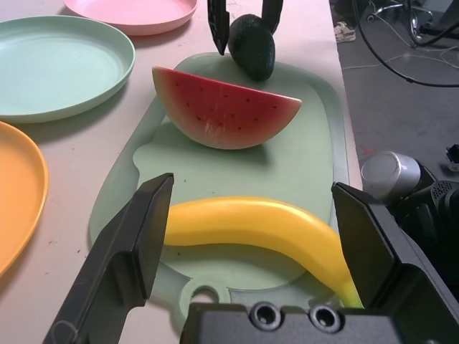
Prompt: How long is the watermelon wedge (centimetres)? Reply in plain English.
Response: At full length, the watermelon wedge measures close to 10.9 cm.

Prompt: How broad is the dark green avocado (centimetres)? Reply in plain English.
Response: The width of the dark green avocado is 5.7 cm.

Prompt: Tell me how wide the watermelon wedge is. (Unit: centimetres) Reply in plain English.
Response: The width of the watermelon wedge is 6.1 cm.

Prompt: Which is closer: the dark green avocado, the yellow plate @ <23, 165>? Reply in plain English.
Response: For the dark green avocado versus the yellow plate @ <23, 165>, closer to the camera is the yellow plate.

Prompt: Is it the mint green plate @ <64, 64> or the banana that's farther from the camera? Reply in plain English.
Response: Checking the mint green plate @ <64, 64> against the banana, the farther from the camera turns out to be the mint green plate.

